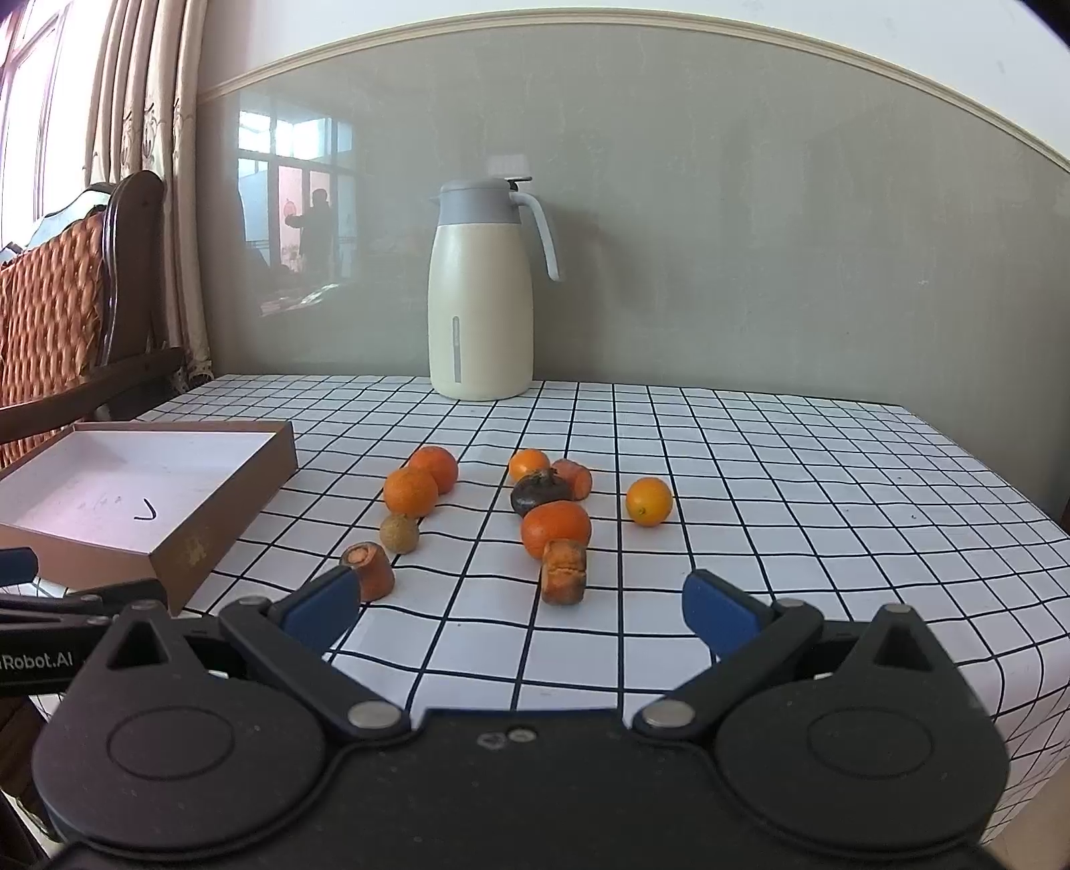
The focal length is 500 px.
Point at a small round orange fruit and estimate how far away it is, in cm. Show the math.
Pixel: (648, 502)
Endpoints: (649, 477), (649, 525)
Size in pixels = 525 - 477 = 48 px
Physical size ≈ 3.3 cm
Depth = focal length * physical size / size in pixels = 500 * 3.3 / 48 = 34.4 cm
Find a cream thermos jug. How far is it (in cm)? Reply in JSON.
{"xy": [481, 327], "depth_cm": 56.5}
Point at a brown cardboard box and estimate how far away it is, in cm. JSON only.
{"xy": [109, 502], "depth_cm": 34.2}
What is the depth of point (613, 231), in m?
0.63
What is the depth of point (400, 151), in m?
0.62
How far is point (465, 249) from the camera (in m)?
0.54
